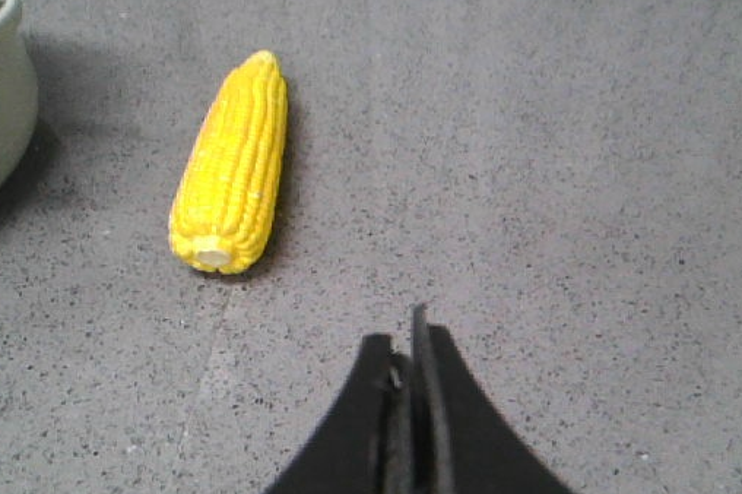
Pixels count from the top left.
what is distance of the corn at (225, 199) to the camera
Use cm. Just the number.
35.9
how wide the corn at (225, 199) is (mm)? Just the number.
47
